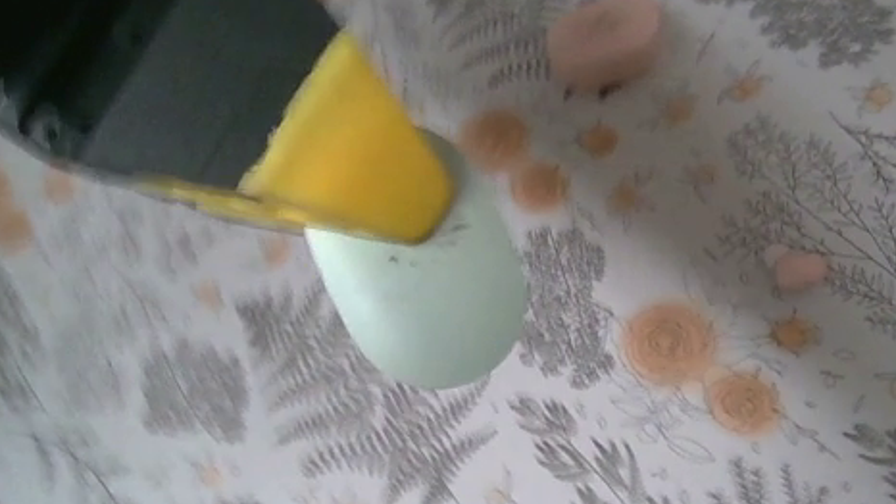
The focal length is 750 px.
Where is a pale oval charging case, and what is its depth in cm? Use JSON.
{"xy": [431, 310], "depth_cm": 15.9}
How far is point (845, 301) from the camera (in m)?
0.332
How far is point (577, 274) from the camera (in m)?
0.365
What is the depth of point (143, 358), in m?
0.402
